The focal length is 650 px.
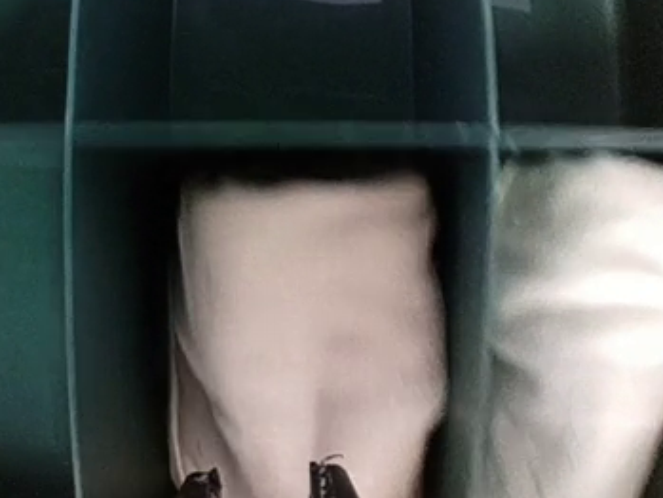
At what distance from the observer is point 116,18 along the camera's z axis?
0.336 feet

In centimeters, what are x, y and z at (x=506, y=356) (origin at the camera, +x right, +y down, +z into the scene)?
(3.2, 2.0, 11.6)

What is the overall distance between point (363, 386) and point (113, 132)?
5.6 cm

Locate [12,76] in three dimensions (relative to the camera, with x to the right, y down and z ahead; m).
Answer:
(-0.079, -0.042, 0.145)

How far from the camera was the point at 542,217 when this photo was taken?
0.378ft

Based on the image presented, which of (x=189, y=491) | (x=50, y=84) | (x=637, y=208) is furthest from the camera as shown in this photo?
(x=50, y=84)

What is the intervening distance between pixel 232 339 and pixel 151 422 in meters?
0.034

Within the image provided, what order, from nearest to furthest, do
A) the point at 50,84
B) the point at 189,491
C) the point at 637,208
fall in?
1. the point at 189,491
2. the point at 637,208
3. the point at 50,84

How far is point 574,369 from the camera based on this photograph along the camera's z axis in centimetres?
11.3

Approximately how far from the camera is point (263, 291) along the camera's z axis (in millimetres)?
100

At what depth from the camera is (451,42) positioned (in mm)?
108

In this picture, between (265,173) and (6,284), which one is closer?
(265,173)

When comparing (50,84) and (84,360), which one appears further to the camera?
(50,84)

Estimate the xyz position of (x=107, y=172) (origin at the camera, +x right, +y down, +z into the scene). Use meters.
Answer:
(-0.035, -0.012, 0.098)

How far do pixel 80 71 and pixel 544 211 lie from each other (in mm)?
83

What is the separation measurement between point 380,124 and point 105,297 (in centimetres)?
7.8

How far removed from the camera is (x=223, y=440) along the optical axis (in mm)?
113

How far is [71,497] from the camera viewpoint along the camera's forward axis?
158mm

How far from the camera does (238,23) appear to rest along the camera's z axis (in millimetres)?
145

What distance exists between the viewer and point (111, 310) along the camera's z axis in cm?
10.1

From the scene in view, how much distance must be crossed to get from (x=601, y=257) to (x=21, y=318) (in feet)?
0.439

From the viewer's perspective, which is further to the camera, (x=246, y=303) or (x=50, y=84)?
(x=50, y=84)
